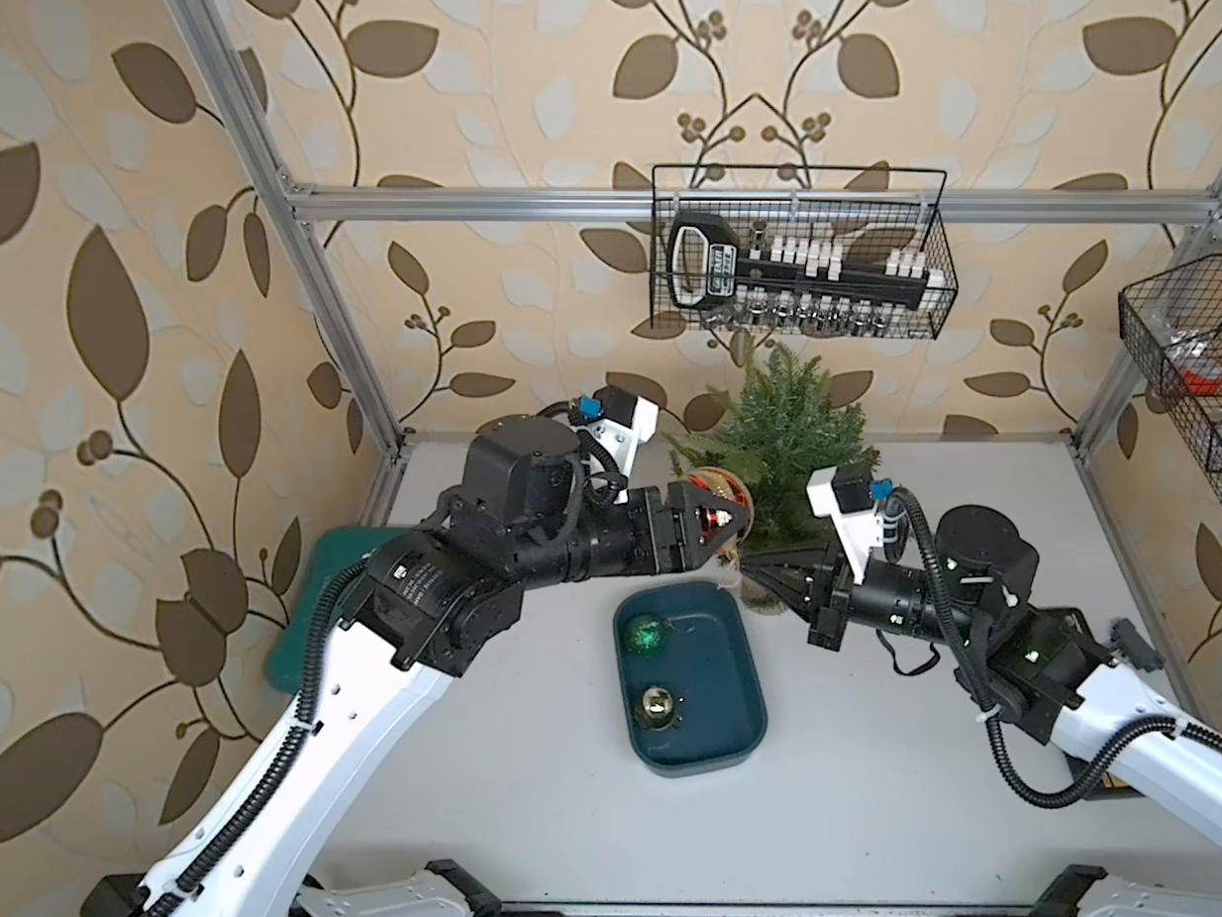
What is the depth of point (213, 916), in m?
0.38
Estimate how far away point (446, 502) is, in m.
0.47
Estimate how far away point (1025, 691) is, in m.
0.52
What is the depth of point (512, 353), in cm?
113.9
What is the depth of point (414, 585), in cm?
42.8
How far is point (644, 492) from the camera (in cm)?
52.6
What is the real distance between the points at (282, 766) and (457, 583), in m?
0.13
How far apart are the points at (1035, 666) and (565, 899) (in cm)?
56.3
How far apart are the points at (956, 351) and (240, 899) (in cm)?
109.8
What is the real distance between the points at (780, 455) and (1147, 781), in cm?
41.0
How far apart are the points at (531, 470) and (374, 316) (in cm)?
79.1
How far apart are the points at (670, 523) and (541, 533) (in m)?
0.10
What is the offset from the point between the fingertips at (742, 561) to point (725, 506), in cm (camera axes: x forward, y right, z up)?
-6.8, -1.8, 4.9
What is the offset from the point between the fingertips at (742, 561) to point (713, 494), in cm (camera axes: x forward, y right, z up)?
-6.0, -2.7, 5.9
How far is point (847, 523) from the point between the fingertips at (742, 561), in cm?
11.6
